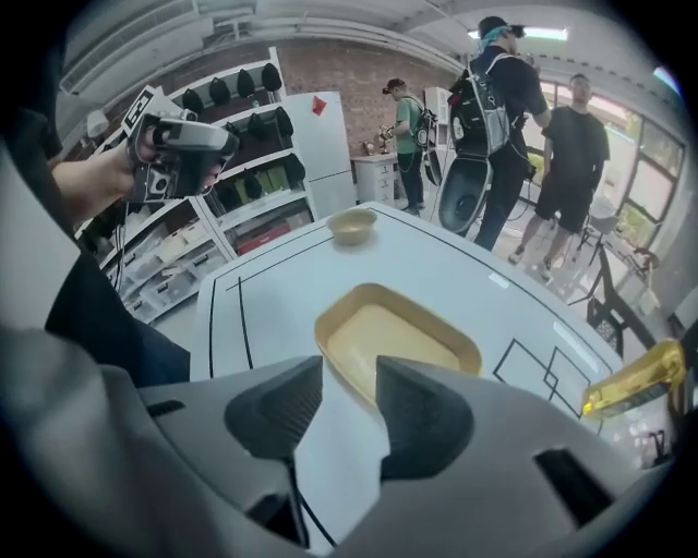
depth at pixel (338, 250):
36.6 cm
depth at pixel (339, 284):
29.0 cm
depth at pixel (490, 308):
20.3 cm
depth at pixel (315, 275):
31.8 cm
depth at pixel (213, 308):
29.0 cm
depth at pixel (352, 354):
19.2 cm
